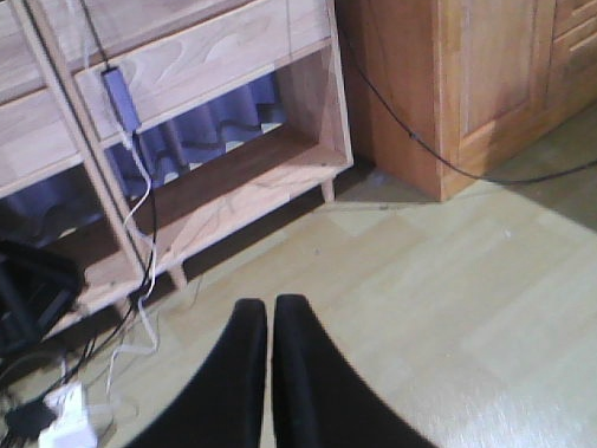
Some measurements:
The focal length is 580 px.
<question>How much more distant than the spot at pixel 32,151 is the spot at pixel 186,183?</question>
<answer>~54.3 centimeters</answer>
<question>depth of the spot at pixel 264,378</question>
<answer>~8.9 centimeters</answer>
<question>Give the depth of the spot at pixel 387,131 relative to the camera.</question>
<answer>~157.1 centimeters</answer>
